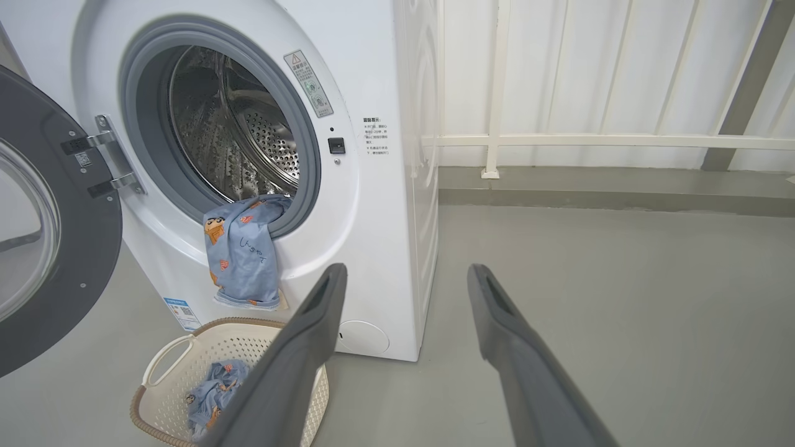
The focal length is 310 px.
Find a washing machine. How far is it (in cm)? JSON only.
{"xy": [189, 104], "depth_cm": 59.1}
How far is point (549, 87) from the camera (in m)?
1.048
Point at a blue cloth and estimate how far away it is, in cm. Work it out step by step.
Location: (241, 253)
Endpoints: (235, 307), (249, 198)
Size in the image = √((249 - 235)² + (307 - 198)²) = 110 px
Physical size ≈ 19.0 cm
Depth = focal length · physical size / size in the image = 310 · 19.0 / 110 = 53.5 cm
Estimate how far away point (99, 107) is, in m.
0.451
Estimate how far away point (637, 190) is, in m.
1.033
